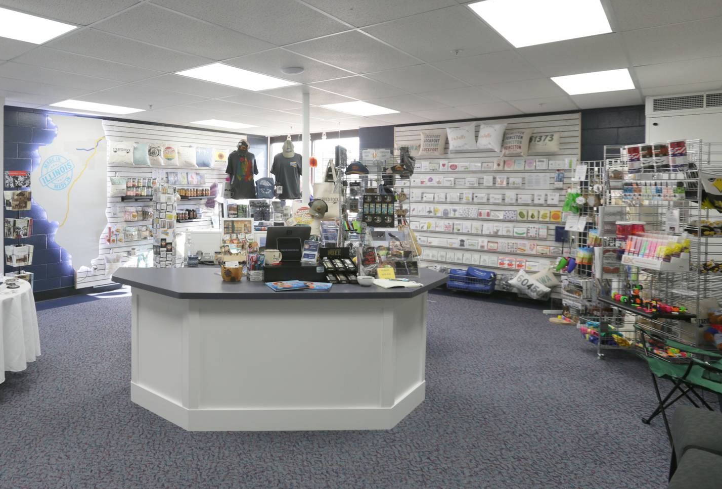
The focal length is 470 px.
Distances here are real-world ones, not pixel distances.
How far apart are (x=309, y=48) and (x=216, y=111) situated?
3801 mm

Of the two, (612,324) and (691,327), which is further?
(612,324)

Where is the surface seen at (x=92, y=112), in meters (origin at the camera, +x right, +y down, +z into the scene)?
(-4.22, -2.07, 7.39)

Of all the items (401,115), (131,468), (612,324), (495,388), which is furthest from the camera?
(401,115)

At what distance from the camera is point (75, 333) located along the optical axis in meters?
5.44

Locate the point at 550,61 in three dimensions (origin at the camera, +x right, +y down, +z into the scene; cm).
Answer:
(177, -171, 440)

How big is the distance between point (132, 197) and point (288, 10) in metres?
5.83

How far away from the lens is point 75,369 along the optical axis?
14.2 ft

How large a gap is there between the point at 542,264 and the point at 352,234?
14.0ft

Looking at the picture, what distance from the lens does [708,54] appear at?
4.08 metres

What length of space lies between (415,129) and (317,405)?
6121 millimetres

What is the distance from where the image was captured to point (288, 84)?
213 inches

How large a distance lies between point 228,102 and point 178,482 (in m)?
5.23

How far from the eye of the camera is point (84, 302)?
6956 mm

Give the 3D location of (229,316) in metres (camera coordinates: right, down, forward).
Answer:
(-0.88, 0.48, 3.14)

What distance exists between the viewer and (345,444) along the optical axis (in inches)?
121

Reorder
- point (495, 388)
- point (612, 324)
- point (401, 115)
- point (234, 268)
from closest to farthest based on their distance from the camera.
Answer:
point (234, 268) < point (495, 388) < point (612, 324) < point (401, 115)

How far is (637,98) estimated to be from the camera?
594 cm

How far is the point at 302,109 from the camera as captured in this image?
667cm

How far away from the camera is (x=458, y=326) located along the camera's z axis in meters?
5.96

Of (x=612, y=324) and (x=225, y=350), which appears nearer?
(x=225, y=350)

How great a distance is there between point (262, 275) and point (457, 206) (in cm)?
515

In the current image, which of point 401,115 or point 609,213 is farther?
point 401,115
